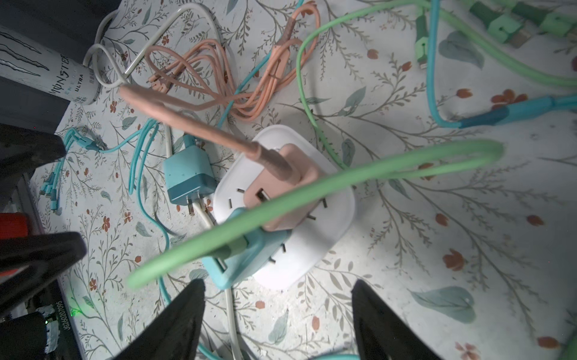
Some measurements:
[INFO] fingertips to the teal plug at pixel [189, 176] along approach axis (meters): 0.110
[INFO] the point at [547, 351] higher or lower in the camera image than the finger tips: lower
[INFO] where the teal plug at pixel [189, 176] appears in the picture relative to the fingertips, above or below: above
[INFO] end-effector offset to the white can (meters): left: 0.304, up: 0.082, forward: 0.256
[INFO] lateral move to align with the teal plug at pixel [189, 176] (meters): left: 0.082
